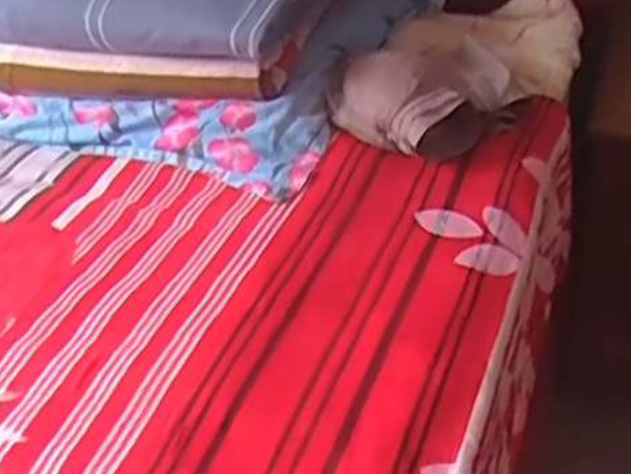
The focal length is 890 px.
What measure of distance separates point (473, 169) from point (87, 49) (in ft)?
1.373

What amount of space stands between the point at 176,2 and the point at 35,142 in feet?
0.774

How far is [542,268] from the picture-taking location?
2.757 feet

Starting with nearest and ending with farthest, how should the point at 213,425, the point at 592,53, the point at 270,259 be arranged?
1. the point at 213,425
2. the point at 270,259
3. the point at 592,53

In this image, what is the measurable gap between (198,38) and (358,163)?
20.7 centimetres

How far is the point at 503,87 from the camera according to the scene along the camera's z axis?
895mm

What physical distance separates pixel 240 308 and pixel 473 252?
0.674ft

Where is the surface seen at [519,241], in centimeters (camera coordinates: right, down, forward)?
(17.8, 0.4, 77.4)

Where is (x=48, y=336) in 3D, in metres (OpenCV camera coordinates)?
(-0.211, 0.078, 0.705)

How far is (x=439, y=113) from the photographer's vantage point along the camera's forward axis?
85.1 cm

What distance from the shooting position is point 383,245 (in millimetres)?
751

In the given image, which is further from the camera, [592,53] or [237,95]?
[592,53]

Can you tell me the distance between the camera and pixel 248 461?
23.26 inches

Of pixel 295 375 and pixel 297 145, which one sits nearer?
pixel 295 375

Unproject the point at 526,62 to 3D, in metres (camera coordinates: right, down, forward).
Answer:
(0.246, -0.203, 1.025)

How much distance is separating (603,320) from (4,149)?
72.6cm

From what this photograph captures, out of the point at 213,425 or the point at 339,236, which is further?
the point at 339,236

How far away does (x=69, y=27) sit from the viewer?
923 mm

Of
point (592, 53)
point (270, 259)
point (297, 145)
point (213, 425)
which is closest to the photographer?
point (213, 425)

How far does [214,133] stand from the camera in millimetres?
881

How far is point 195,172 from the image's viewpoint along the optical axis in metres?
0.879

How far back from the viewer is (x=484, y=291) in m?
0.726

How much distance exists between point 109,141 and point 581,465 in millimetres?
784
